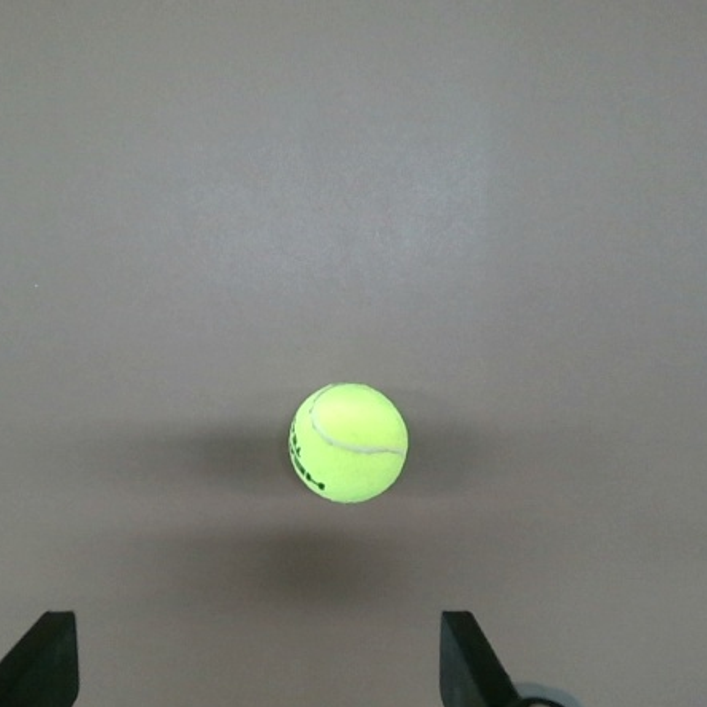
how far do the fingers have to go forward to get to the tennis ball
I need it in cm.
=> 15.5cm.
Tell me the horizontal and vertical moves to align the end effector with the tennis ball. I need it in cm.
=> 3.6cm right; 2.6cm up.
